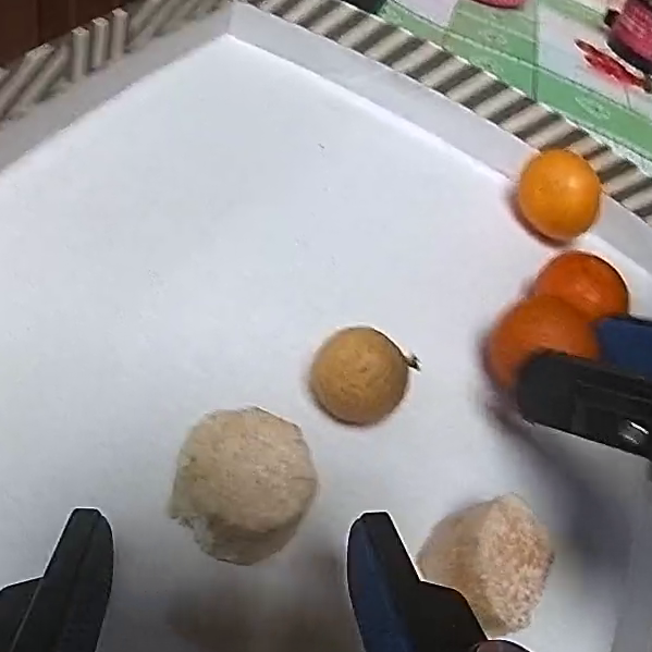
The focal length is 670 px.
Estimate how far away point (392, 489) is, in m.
0.16
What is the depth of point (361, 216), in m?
0.22
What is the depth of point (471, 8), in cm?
39.8
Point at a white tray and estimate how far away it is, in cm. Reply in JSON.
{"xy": [208, 183], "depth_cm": 21.2}
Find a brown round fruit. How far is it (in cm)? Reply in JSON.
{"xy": [358, 374], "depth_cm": 15.3}
